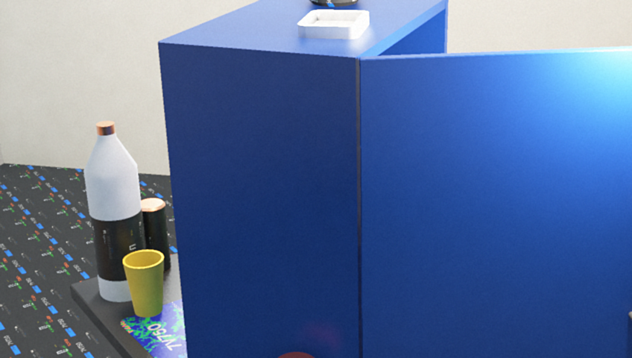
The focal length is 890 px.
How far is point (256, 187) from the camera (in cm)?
107.1
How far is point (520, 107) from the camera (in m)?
0.981
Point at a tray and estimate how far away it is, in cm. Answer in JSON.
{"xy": [333, 19], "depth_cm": 112.6}
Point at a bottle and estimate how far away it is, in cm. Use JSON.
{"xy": [113, 211], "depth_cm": 148.9}
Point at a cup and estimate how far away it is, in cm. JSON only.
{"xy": [145, 281], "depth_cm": 146.7}
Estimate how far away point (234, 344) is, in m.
1.173
